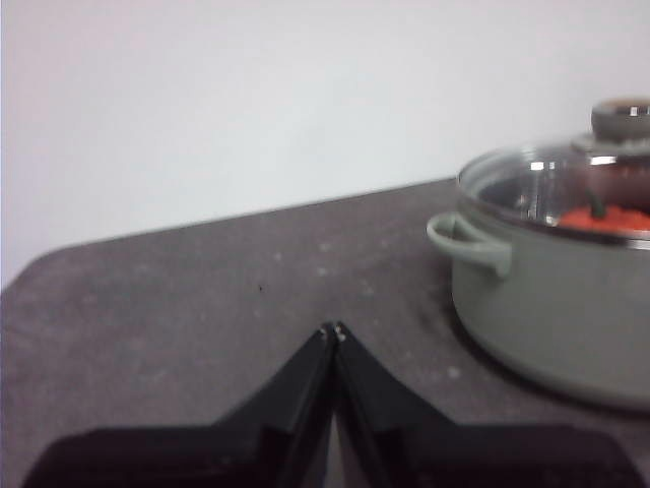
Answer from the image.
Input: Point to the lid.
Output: (548, 187)
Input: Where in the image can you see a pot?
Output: (559, 306)
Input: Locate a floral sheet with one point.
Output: This photo doesn't show any floral sheet.
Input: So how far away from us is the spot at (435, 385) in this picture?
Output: 36.6 centimetres
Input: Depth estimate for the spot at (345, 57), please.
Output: 73.6 centimetres
